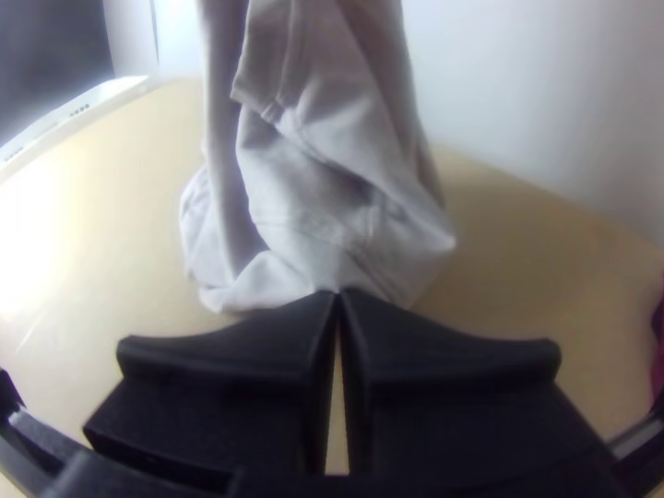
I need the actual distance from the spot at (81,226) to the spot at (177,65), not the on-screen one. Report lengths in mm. 761 mm
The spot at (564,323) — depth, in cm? 22.8 cm
